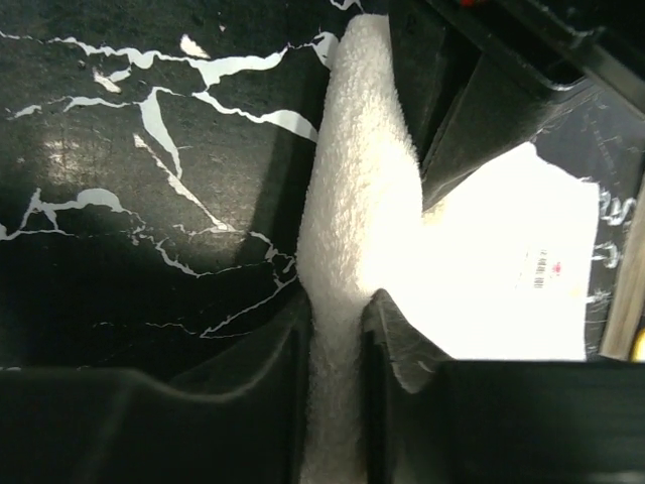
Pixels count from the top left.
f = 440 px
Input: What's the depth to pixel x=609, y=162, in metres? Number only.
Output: 0.318
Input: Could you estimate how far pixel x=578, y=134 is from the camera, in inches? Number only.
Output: 10.8
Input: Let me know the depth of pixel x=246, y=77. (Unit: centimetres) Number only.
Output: 12.7
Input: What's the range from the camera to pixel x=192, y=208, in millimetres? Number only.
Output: 124
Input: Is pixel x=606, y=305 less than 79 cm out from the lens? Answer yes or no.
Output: Yes.
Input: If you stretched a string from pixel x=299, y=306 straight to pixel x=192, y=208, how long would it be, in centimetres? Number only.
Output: 4.0
